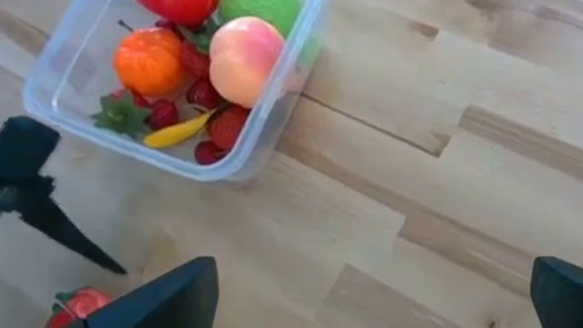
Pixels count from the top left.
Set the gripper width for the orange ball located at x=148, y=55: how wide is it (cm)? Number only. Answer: 4.7
